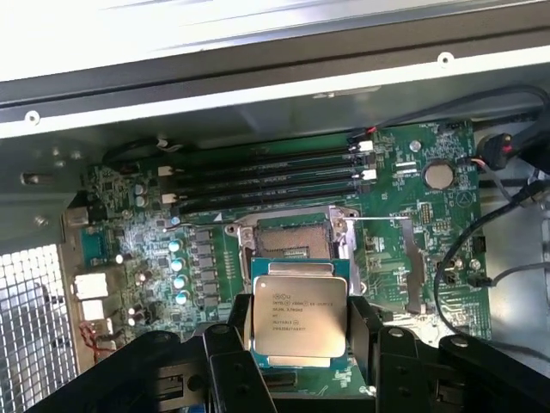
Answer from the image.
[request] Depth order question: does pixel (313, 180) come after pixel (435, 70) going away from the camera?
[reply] yes
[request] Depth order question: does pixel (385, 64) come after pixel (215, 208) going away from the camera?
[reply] no
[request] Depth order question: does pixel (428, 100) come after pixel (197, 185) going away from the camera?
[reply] no
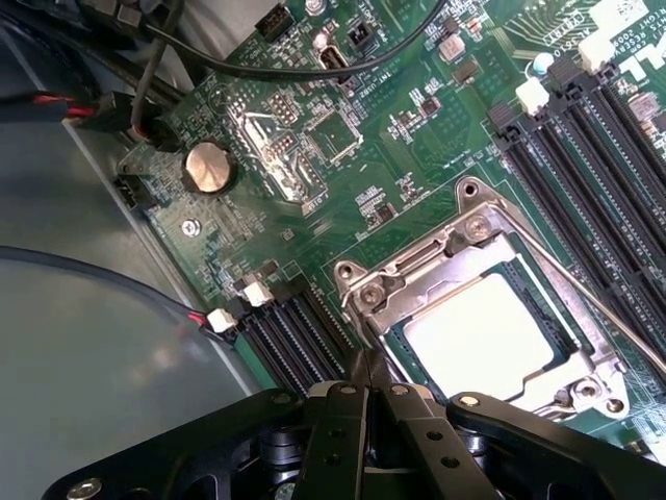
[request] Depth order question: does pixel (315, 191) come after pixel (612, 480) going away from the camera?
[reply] yes
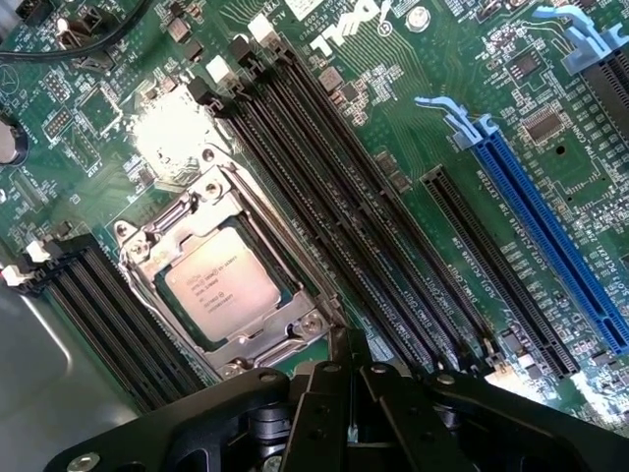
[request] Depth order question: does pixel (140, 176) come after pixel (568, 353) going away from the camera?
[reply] yes
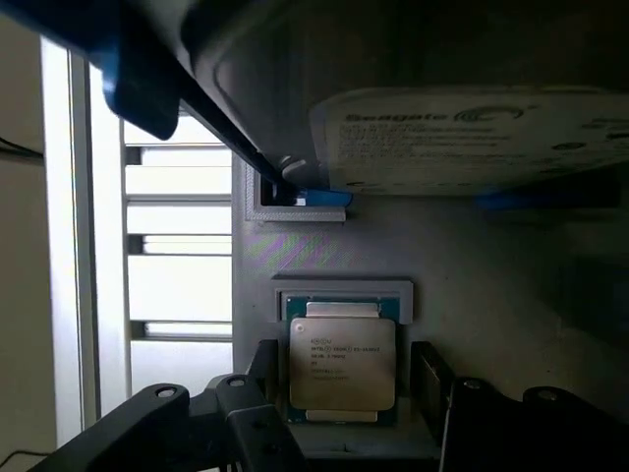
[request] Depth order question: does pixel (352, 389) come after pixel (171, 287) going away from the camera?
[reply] no
